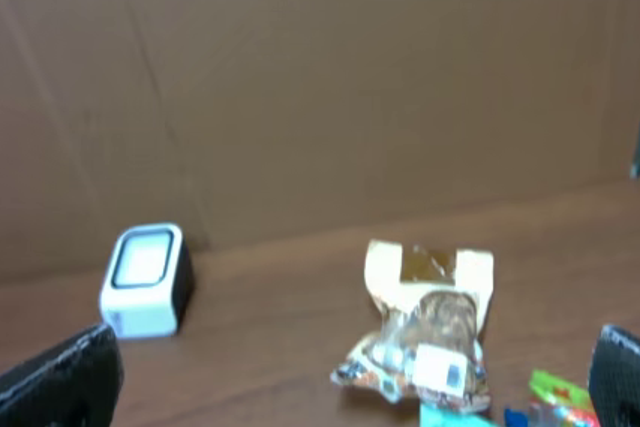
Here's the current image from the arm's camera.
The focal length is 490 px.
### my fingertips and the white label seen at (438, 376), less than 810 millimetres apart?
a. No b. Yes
b.

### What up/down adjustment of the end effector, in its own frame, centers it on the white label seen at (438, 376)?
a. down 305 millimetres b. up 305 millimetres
a.

